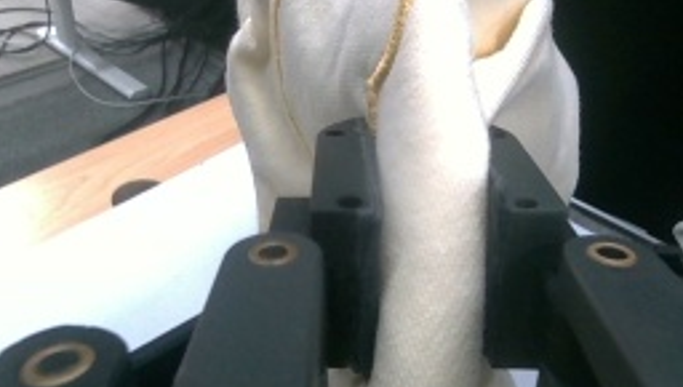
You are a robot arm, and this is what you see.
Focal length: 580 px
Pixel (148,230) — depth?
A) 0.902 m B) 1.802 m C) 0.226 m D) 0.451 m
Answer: D
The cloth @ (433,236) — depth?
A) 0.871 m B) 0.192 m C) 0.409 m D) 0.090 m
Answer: D
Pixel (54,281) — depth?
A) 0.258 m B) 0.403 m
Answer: B
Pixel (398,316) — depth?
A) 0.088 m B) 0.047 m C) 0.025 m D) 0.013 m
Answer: A
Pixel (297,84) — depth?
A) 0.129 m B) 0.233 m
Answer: A
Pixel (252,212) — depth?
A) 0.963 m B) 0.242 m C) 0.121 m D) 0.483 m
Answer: D
